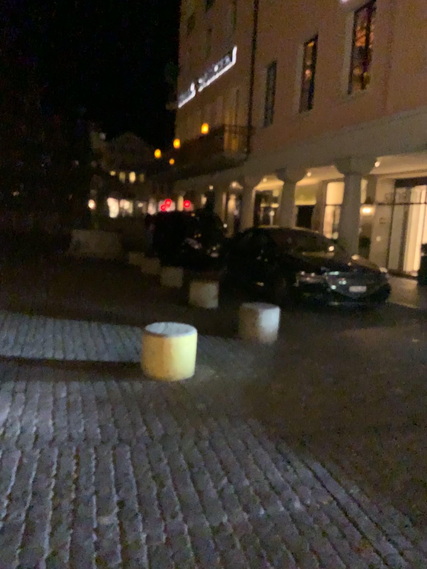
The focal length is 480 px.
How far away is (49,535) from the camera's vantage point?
212 cm

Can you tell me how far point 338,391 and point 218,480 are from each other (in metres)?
1.92

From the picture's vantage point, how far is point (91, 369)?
14.4 ft

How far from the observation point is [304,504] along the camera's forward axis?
8.13 feet

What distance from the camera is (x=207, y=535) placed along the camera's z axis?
2.18m

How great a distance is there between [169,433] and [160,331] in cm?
124

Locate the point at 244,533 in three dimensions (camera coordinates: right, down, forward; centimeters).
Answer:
(15, 118, 221)

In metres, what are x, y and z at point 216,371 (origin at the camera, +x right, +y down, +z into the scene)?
(0.03, 0.89, 4.58)

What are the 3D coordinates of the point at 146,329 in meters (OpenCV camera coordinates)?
(-0.60, 0.46, 4.36)

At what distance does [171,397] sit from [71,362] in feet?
3.93

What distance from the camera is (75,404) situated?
3.60 metres

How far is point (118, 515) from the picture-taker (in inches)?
90.2

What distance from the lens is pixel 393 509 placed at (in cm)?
250

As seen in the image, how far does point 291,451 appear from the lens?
3.09 m

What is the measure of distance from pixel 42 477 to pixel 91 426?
2.21ft

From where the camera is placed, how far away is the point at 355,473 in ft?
9.37
